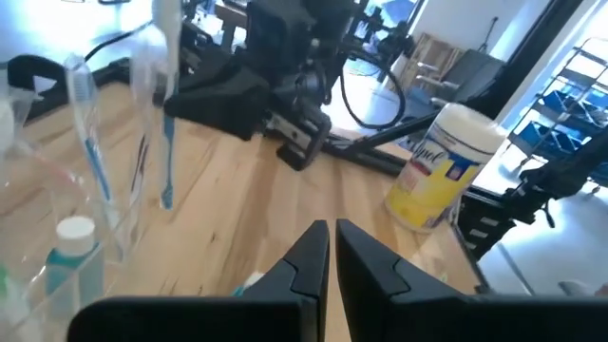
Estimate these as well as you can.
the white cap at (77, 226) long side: 3 cm.
